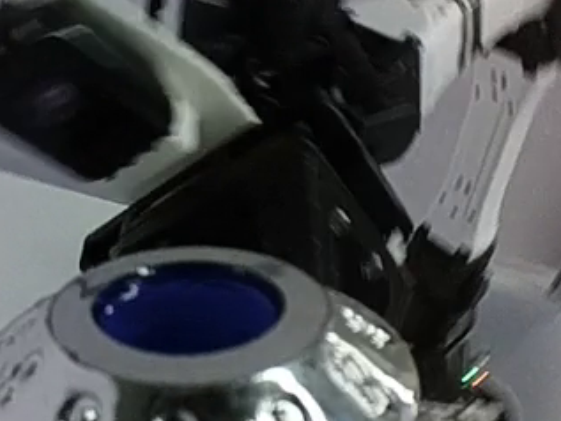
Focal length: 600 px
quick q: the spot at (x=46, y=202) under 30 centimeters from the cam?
no
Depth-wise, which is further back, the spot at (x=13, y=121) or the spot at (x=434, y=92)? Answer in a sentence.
Out of the spot at (x=13, y=121) and the spot at (x=434, y=92), the one further from the camera is the spot at (x=434, y=92).
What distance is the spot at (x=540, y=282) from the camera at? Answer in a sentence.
The distance between the lens and the spot at (x=540, y=282) is 82.6 centimeters.
